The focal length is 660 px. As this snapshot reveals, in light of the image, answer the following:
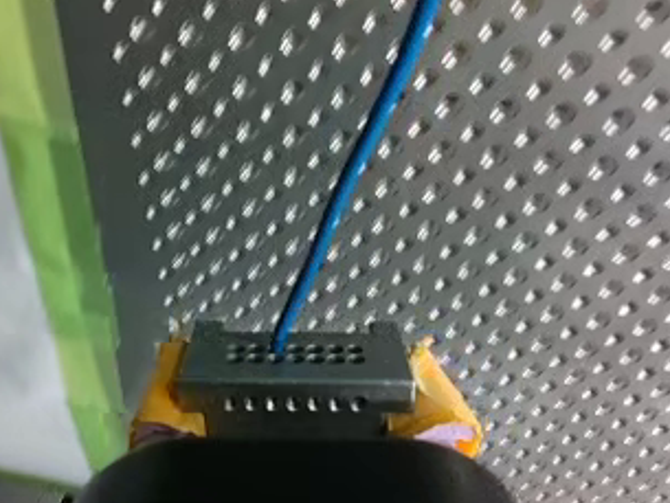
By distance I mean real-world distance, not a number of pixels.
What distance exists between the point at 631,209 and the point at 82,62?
0.753 ft

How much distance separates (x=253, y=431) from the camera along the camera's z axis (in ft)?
0.395

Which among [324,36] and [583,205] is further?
[583,205]

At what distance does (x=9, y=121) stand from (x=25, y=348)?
17.2 centimetres

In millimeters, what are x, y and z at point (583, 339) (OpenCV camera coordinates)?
(117, 42, 322)

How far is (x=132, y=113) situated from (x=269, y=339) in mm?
186

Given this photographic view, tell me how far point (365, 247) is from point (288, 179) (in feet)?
0.158

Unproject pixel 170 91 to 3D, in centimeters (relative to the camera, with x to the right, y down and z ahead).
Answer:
(-6.8, -6.6, 27.1)

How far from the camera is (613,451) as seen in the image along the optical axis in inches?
14.57

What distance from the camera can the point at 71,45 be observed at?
0.868ft

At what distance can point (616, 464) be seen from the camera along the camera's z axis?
0.377 m

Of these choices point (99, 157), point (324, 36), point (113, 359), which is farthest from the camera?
point (113, 359)

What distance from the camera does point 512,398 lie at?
35.7 centimetres

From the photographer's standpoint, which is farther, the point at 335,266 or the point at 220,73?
the point at 335,266

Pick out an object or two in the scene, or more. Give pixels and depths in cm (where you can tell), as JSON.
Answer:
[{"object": "grey connector", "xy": [295, 365], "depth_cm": 12.0}, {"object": "blue cable", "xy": [348, 179]}, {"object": "perforated table", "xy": [587, 211], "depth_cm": 28.0}]

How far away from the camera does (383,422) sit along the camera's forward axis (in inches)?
4.74

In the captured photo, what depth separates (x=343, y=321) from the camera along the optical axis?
0.341m

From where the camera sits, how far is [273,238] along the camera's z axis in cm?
31.2
